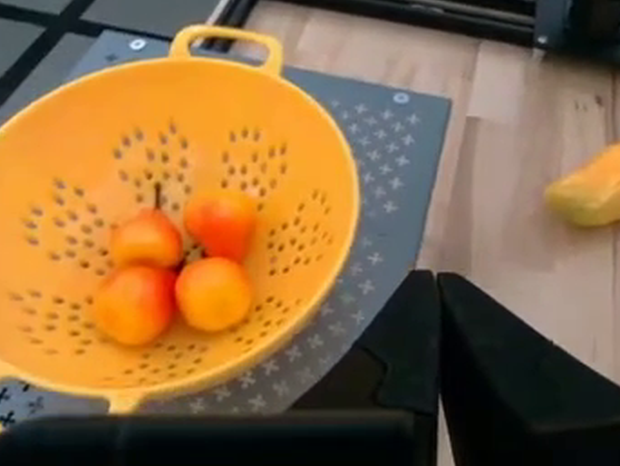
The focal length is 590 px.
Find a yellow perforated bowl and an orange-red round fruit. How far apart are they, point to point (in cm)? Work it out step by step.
Yellow perforated bowl: pixel (184, 122), depth ≈ 27.8 cm
Orange-red round fruit: pixel (216, 292), depth ≈ 23.4 cm
Gap across the image ≈ 7.9 cm
Depth gap = 27.8 - 23.4 = 4.4 cm
Distance = √(gap across the image² + depth gap²) = √(7.9² + 4.4²) = 9.0 cm
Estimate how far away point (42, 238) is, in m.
0.246
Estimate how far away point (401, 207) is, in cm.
30.5
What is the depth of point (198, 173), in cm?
28.6
